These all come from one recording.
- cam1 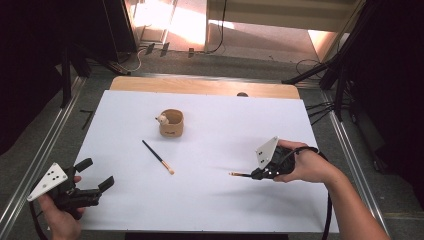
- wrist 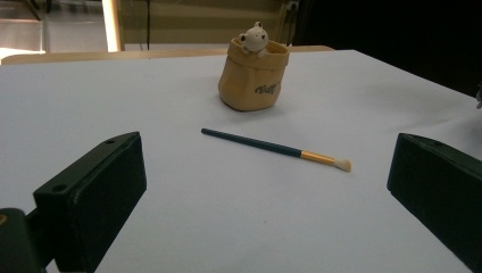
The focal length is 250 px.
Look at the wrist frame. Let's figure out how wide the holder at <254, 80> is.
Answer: around 7.3 cm
